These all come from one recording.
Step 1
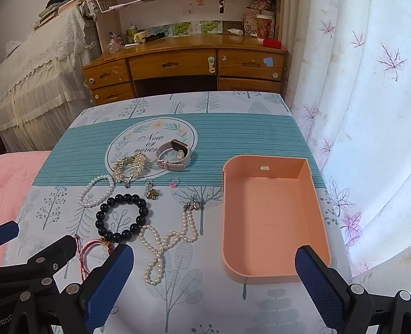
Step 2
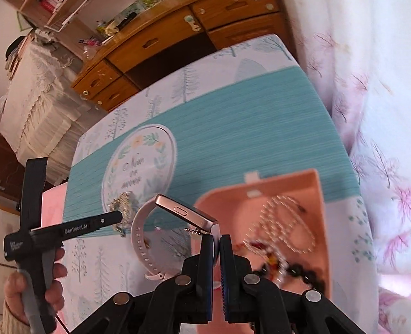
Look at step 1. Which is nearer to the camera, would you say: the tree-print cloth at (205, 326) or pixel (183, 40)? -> The tree-print cloth at (205, 326).
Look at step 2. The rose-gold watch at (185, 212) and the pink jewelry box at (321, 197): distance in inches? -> Around 4.3 in.
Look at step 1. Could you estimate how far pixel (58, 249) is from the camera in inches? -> Around 4.0 in.
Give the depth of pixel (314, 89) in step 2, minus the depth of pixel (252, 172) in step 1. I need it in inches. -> -2.6 in.
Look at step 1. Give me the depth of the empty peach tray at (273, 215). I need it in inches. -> Around 10.4 in.
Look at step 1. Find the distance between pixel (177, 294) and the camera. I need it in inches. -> Around 7.8 in.
